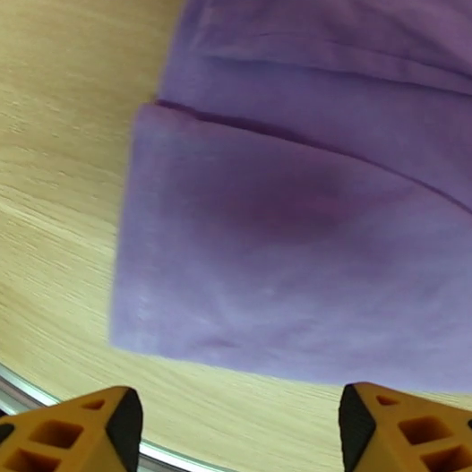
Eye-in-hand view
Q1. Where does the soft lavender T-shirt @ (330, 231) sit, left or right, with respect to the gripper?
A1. Right.

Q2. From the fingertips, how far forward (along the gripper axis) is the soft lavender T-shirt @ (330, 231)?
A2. About 7.4 cm.

